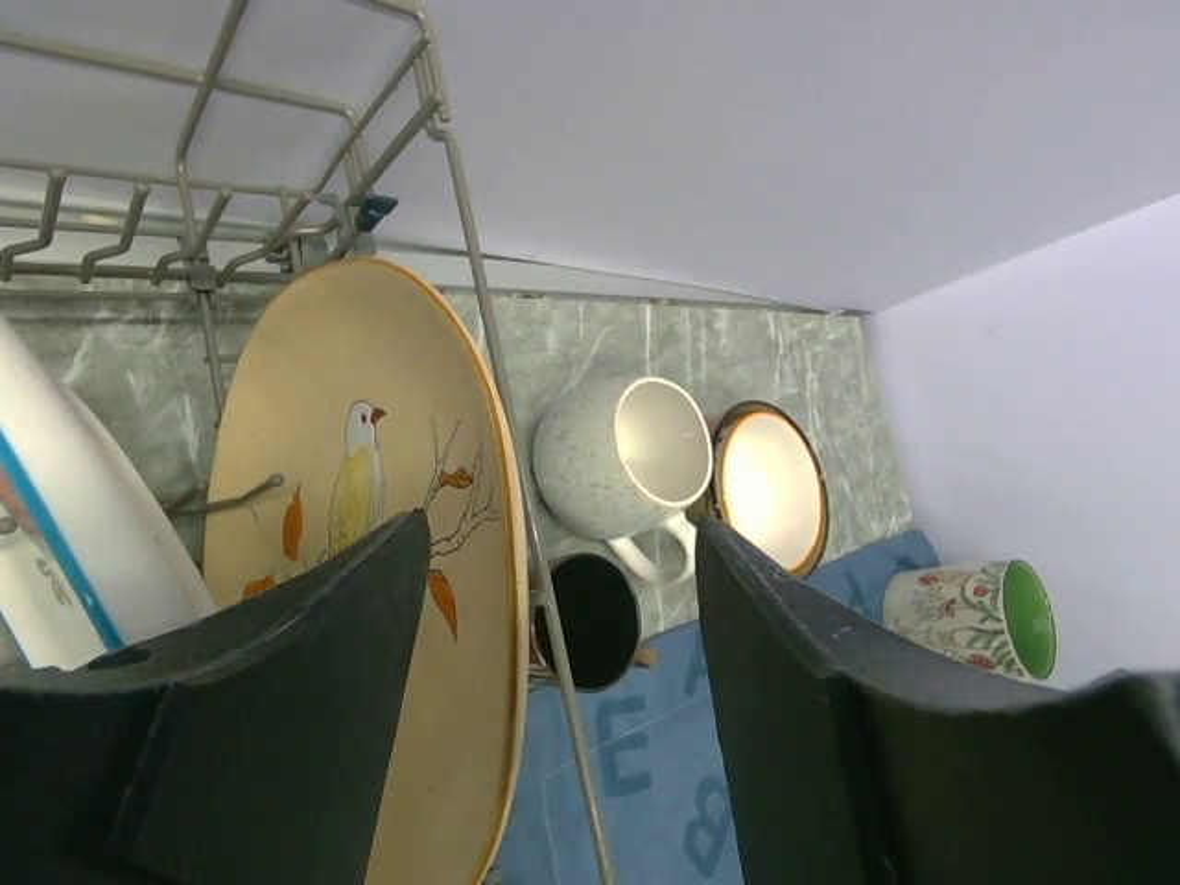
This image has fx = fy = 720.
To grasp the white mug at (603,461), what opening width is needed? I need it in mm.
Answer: 102 millimeters.
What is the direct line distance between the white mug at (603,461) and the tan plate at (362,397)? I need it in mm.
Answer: 184 millimeters.
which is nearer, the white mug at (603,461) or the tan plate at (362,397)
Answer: The tan plate.
